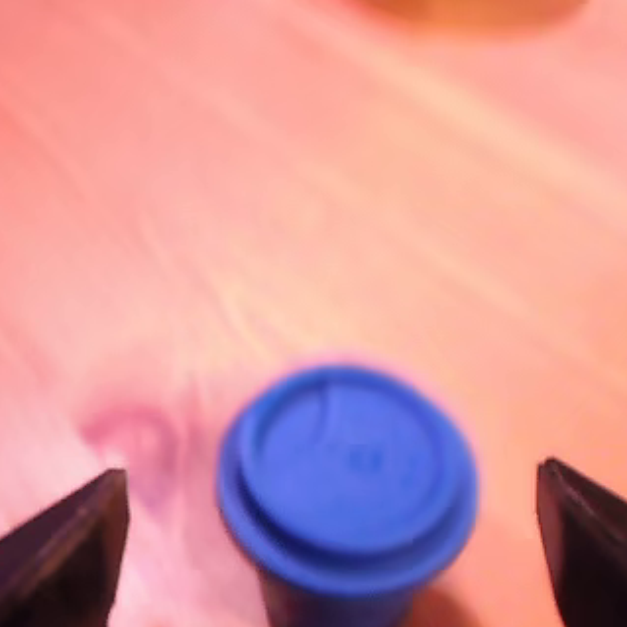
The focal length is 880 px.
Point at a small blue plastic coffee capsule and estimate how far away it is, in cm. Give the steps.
Position in the image: (348, 506)
Edges: (243, 553), (470, 449)
Size in the image = sqrt((470 - 243)**2 + (553 - 449)**2) = 250 px
Real size ~ 3.4 cm
Depth = focal length * real size / size in the image = 880 * 3.4 / 250 = 12.0 cm
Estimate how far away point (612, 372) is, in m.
0.183
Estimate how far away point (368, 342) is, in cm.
18.8
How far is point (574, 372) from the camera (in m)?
0.183
